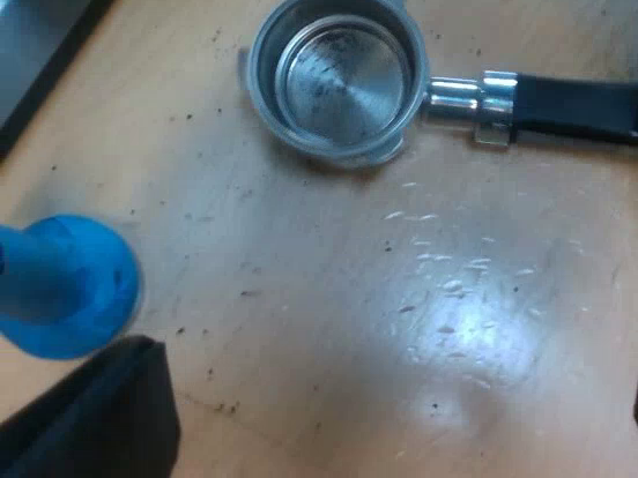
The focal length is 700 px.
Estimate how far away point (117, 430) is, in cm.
9.9
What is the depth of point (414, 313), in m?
0.249
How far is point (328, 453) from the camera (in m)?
0.238
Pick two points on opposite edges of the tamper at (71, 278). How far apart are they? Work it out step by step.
True size ≈ 4.9 cm
Edge pixels: (71, 215), (71, 358)
Size in pixels = 358 - 215 = 143 px
